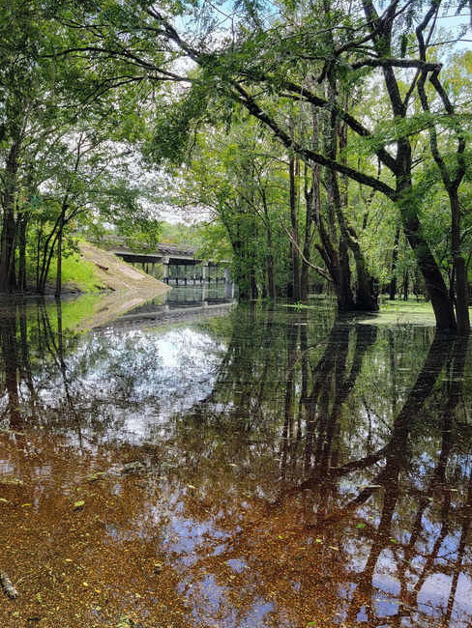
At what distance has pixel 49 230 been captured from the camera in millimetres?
28294

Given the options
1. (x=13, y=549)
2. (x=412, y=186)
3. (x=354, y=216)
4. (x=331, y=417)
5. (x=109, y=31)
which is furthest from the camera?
(x=354, y=216)

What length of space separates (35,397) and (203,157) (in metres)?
19.8

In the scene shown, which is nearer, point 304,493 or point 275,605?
point 275,605

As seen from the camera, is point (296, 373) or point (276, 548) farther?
point (296, 373)

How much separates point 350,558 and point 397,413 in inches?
106

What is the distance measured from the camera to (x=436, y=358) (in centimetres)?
796

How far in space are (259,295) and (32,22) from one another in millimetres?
31761

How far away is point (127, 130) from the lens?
1279 centimetres

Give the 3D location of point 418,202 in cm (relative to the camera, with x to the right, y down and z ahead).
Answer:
(399, -245, 994)

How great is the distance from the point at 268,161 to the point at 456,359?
17314 mm

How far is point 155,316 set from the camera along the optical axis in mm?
16621

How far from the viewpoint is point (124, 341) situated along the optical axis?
31.4 feet

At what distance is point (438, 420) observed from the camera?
446 cm

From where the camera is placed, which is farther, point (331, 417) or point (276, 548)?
point (331, 417)

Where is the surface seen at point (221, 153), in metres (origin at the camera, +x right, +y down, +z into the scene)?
(-0.71, -7.67, 21.71)

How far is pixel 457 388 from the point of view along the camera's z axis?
19.1ft

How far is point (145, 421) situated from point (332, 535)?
2.29 m

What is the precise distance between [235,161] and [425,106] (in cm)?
1347

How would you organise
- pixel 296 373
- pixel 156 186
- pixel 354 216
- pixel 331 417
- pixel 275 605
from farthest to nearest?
pixel 156 186 → pixel 354 216 → pixel 296 373 → pixel 331 417 → pixel 275 605

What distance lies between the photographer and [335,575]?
6.95 feet

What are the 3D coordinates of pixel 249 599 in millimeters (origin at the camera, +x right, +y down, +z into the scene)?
(56, 1198, 1955)

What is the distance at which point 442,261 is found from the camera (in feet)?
38.1
